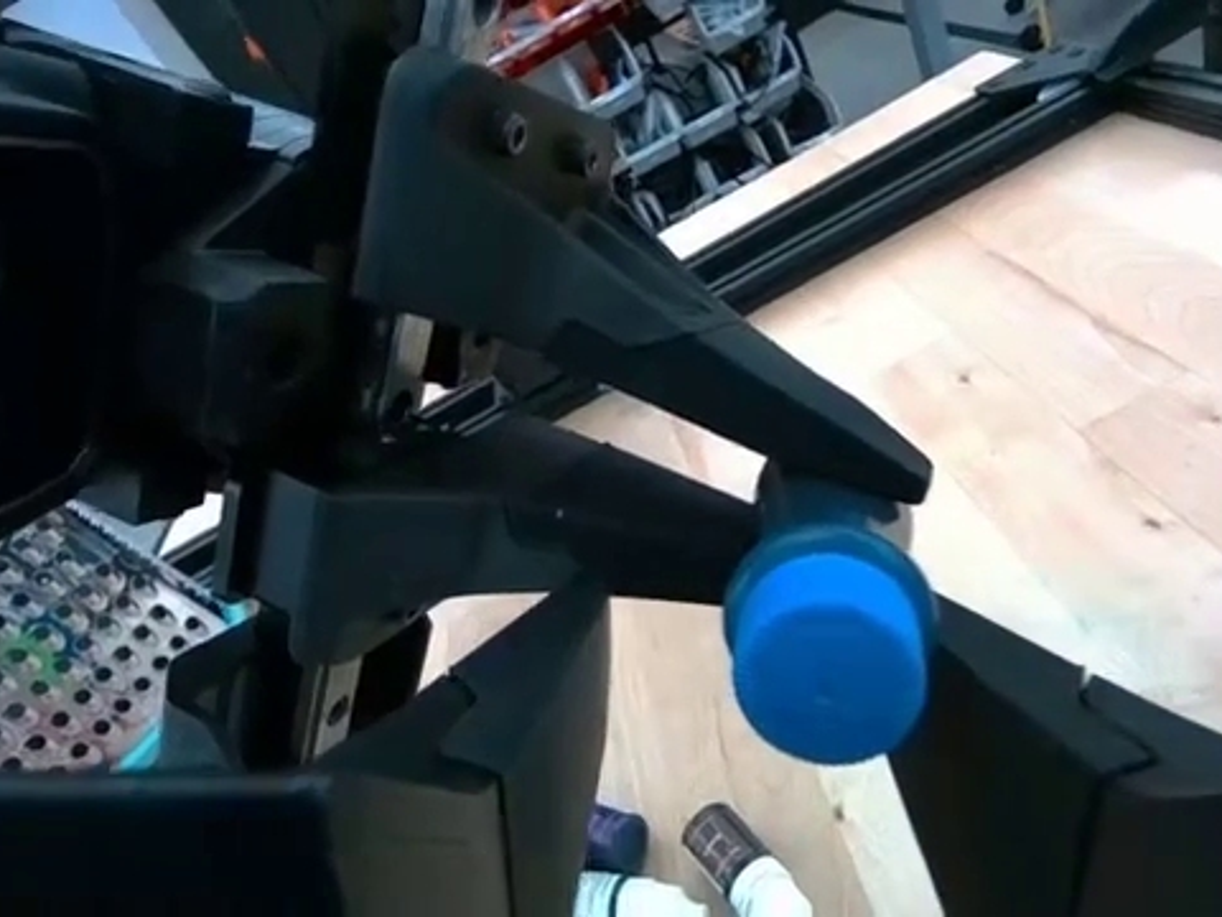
1. Would a depth camera at this viewpoint give the small bottle at (754, 880) a greater depth reading than the bright blue cap at (828, 615)?
yes
2. If I tell someone to run a cable straight from the camera to one object, which needs less cable, the small bottle at (754, 880) or the bright blue cap at (828, 615)?
the bright blue cap
